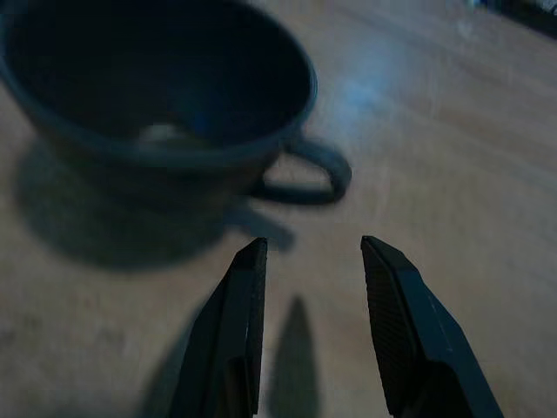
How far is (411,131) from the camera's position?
0.23 metres

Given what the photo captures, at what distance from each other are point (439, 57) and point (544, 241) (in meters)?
0.18

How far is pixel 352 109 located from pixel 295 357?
16.0cm

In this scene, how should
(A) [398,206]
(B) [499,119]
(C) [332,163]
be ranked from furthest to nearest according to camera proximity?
(B) [499,119]
(A) [398,206]
(C) [332,163]

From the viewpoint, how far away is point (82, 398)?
0.10 meters

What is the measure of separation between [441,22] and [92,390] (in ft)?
1.38

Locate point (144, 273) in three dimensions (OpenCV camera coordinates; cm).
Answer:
(-4.9, 2.5, 12.8)

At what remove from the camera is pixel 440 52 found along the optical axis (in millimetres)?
318

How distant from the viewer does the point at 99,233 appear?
13.1 cm

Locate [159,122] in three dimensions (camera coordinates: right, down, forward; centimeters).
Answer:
(-5.5, -3.7, 16.1)

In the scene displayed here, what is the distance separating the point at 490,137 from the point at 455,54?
0.11 m

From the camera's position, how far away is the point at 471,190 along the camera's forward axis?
21.5cm

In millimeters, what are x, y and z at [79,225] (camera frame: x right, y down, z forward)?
(-75, 8, 131)

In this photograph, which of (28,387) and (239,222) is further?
(239,222)

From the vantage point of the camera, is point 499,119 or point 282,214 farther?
point 499,119

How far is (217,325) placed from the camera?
0.07 m

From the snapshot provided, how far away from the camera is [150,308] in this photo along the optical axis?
0.12 meters

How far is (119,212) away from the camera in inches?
5.42

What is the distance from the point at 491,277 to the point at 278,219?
114 millimetres

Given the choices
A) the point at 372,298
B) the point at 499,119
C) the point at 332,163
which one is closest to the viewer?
the point at 372,298

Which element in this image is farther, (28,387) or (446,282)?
(446,282)

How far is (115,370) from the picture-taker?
0.11 metres

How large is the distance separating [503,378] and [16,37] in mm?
207
